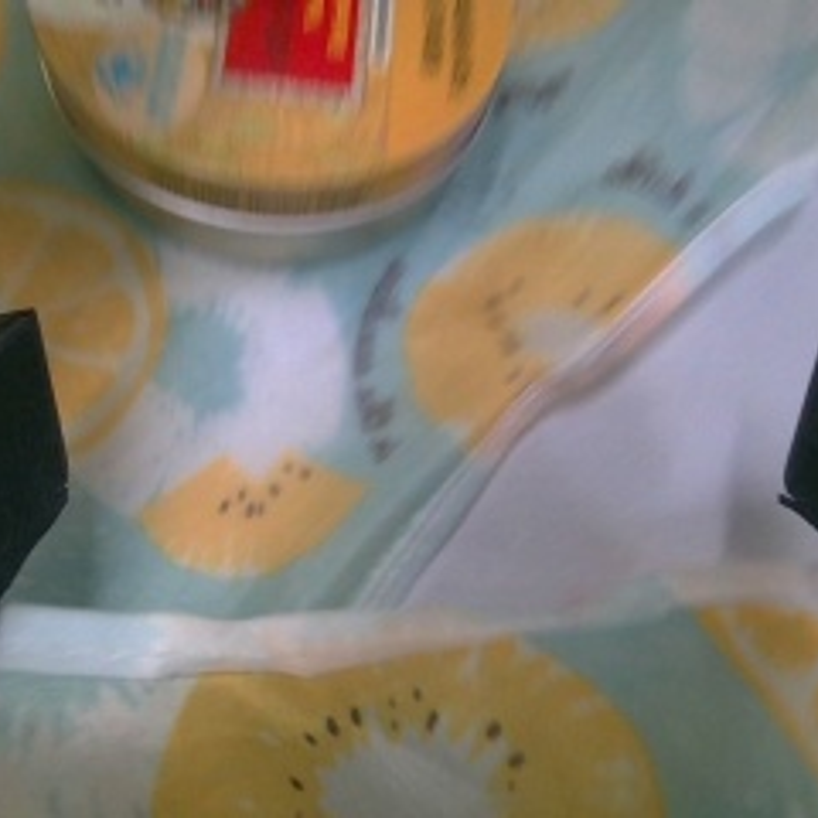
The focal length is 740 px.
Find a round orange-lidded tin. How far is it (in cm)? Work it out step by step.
Location: (277, 117)
Endpoints: (76, 129), (475, 129)
Size in pixels = 475 - 76 = 399 px
Physical size ~ 5.5 cm
Distance from the camera = focal length * physical size / size in pixels = 740 * 5.5 / 399 = 10.2 cm
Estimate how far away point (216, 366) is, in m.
0.11
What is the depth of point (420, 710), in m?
0.10
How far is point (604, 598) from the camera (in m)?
0.11
